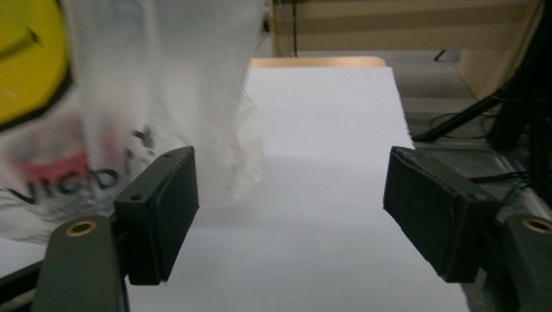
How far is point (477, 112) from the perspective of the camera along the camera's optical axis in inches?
50.64

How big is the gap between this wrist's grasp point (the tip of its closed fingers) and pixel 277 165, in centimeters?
13.9

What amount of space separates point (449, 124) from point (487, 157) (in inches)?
8.66

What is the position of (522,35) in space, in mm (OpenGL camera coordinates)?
(1161, 564, -1322)

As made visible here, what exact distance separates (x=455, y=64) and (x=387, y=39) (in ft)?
2.866

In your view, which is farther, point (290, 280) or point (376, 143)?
point (376, 143)

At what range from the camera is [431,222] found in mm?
82

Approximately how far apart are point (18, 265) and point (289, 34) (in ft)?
5.094

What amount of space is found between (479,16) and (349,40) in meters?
0.611

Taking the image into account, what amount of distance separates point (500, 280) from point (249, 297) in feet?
0.436

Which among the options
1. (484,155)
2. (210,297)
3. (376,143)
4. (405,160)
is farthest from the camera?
(484,155)

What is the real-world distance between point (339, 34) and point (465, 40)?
25.06 inches

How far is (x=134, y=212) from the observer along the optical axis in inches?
2.70

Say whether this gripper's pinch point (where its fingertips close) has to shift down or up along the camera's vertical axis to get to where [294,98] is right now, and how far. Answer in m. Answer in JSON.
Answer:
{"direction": "up", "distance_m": 0.077}

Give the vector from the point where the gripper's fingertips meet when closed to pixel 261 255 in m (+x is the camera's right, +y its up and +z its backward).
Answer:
(-0.018, -0.059, -0.073)

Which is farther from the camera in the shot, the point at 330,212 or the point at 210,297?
the point at 330,212

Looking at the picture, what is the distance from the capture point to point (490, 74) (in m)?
1.544

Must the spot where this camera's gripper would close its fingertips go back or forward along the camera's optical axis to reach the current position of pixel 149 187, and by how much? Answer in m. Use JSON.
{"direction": "back", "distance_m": 0.038}

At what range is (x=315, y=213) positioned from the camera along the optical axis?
208mm

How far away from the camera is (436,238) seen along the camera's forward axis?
80mm

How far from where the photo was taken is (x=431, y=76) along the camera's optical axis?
1.911 meters

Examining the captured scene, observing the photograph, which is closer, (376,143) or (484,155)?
(376,143)

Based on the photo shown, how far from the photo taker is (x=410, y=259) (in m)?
0.174

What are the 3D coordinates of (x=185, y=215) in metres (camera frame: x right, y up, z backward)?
(-0.030, -0.020, -0.094)

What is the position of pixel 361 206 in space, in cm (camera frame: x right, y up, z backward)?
(6.3, -3.7, -20.9)

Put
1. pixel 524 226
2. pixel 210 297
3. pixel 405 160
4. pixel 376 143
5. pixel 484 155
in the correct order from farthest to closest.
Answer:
pixel 484 155 > pixel 376 143 > pixel 210 297 > pixel 405 160 > pixel 524 226

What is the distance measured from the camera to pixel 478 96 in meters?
1.662
